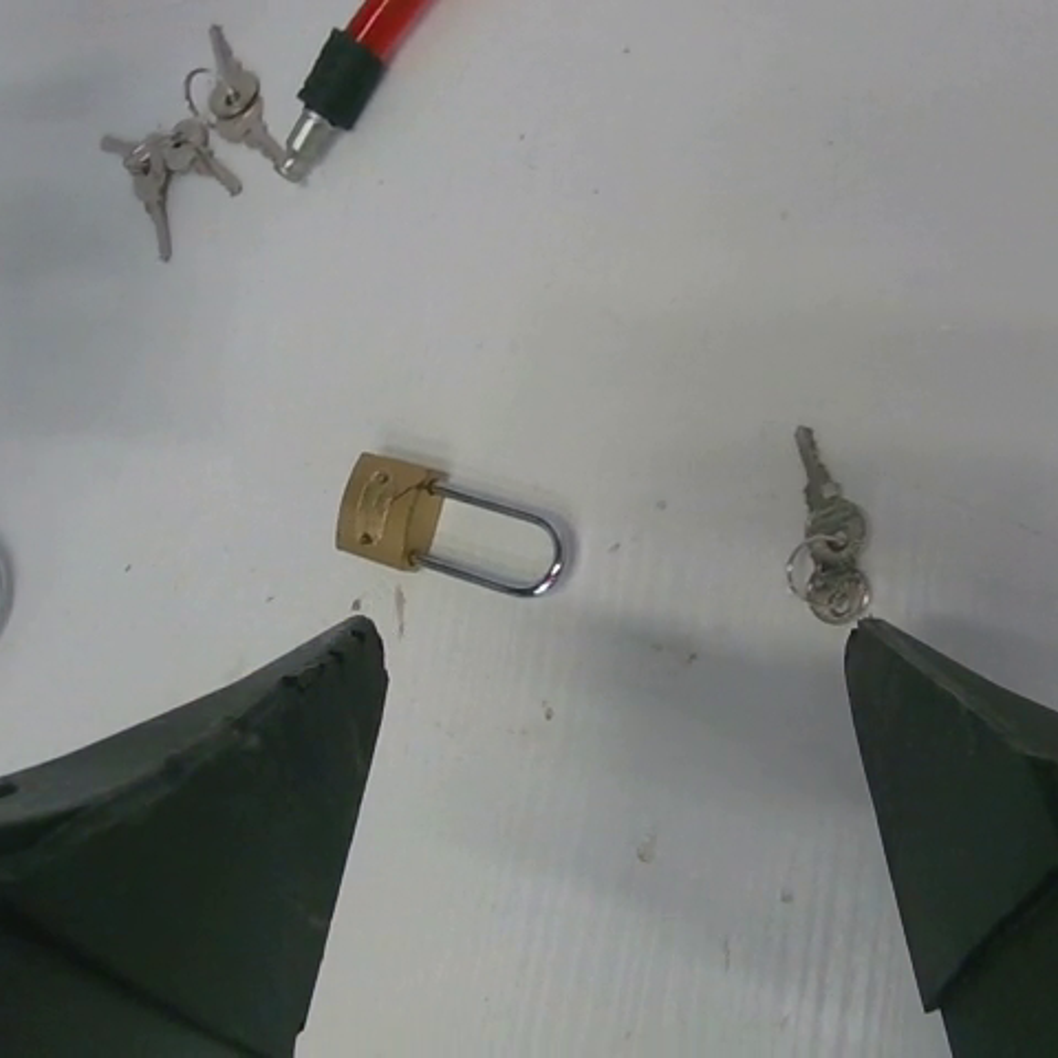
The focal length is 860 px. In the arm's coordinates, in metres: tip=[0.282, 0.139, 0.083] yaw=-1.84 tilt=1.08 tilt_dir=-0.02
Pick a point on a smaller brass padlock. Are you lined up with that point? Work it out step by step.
Smaller brass padlock: pixel (393, 497)
Where the gripper would land if it went straight down: (731, 645)
Error right in the picture ≈ -0.094 m
Error up in the picture ≈ 0.041 m
Picture right, in the arm's axes = (cos(yaw), sin(yaw)) = (cos(-1.84), sin(-1.84)) = (-0.266, -0.964)
Picture up, in the arm's axes = (-sin(yaw), cos(yaw)) = (0.964, -0.266)
Move = error right × picture right + error up × picture up = -0.094 × (-0.266, -0.964) + 0.041 × (0.964, -0.266) = (0.065, 0.080) m
Target = tip + move = (0.282, 0.139) + (0.065, 0.080) = (0.347, 0.219) m
Distance to move = √(0.065² + 0.080²) = 0.103 m
Lined up (within 0.02 m)? 0.103 ≥ 0.02, so no
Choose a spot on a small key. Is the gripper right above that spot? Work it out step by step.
Small key: pixel (188, 144)
Where the gripper would land if it went straight down: (731, 645)
Error right in the picture ≈ -0.203 m
Error up in the picture ≈ 0.183 m
Picture right, in the arm's axes = (cos(yaw), sin(yaw)) = (cos(-1.84), sin(-1.84)) = (-0.266, -0.964)
Picture up, in the arm's axes = (-sin(yaw), cos(yaw)) = (0.964, -0.266)
Move = error right × picture right + error up × picture up = -0.203 × (-0.266, -0.964) + 0.183 × (0.964, -0.266) = (0.230, 0.147) m
Target = tip + move = (0.282, 0.139) + (0.230, 0.147) = (0.512, 0.286) m
Distance to move = √(0.230² + 0.147²) = 0.273 m
Lined up (within 0.02 m)? 0.273 ≥ 0.02, so no
